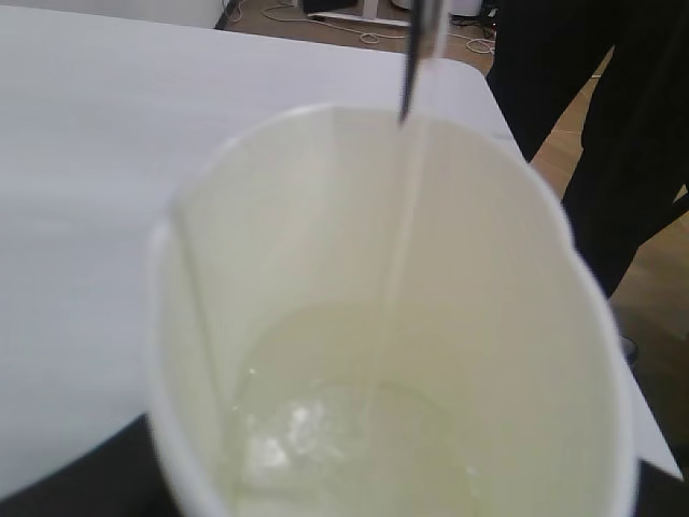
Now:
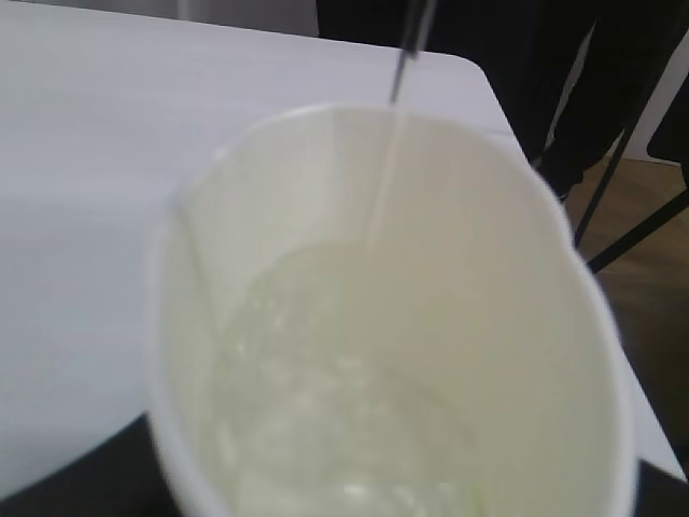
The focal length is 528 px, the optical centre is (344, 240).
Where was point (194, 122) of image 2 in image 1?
[198, 126]
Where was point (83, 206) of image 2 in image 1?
[90, 209]
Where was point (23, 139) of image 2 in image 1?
[30, 143]
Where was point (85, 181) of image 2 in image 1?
[92, 185]
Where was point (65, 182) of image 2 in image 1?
[72, 186]
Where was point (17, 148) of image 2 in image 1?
[25, 152]
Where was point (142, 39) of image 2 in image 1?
[147, 44]
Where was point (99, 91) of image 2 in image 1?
[105, 95]
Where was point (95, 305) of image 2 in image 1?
[103, 307]
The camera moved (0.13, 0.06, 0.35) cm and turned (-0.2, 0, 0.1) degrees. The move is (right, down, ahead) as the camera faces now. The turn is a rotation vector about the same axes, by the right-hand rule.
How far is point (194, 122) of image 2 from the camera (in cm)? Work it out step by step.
Match in image 1: (198, 126)
Lens distortion: small
Corrected for the turn = (198, 126) rotated by (0.2, 0, -0.1) degrees = (198, 124)
Disparity in x = 198 − 194 = 4 px, too small to triangulate
Depth ≈ 31.4 cm
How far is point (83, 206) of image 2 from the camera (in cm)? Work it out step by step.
Match in image 1: (90, 209)
Lens distortion: small
Corrected for the turn = (90, 209) rotated by (0.2, 0, -0.1) degrees = (90, 208)
Disparity in x = 90 − 83 = 7 px, too small to triangulate
Depth ≈ 24.5 cm
